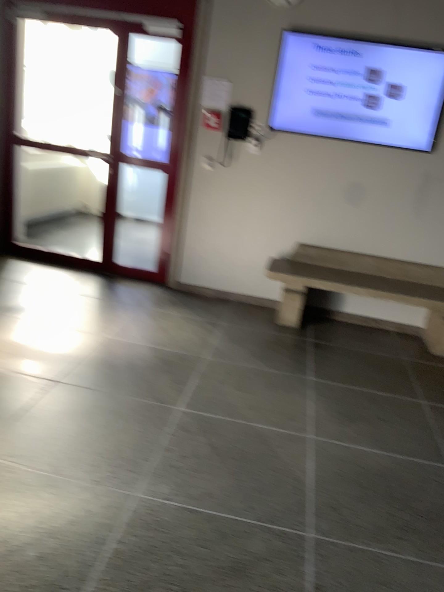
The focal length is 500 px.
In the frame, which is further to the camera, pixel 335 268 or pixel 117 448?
pixel 335 268

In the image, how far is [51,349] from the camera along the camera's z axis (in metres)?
3.02

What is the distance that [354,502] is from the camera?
210 centimetres

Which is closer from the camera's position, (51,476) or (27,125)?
(51,476)

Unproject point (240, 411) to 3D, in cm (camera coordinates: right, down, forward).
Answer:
(9, 63, 266)

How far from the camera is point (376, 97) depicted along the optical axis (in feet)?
12.5

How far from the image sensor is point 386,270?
4090 mm

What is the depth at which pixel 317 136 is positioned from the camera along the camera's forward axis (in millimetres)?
3977

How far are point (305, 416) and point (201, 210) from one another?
88.7 inches

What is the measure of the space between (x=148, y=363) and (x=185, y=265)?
63.6 inches

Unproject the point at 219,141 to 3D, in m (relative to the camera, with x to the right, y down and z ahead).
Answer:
(-0.03, -1.28, 4.15)

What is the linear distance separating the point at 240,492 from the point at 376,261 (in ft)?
8.72

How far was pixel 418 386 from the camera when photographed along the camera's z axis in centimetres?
329

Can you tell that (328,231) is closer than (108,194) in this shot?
Yes

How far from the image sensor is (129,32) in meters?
4.04

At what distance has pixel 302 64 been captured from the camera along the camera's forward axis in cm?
382

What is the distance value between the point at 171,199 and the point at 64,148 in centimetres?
111

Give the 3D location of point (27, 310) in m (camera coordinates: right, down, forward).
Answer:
(-1.40, 0.11, 3.55)

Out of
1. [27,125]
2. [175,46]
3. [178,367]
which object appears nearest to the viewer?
[178,367]

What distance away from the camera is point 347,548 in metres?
1.85

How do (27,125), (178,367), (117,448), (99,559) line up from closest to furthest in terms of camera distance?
1. (99,559)
2. (117,448)
3. (178,367)
4. (27,125)

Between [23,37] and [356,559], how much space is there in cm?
459

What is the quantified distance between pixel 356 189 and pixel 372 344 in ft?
4.16
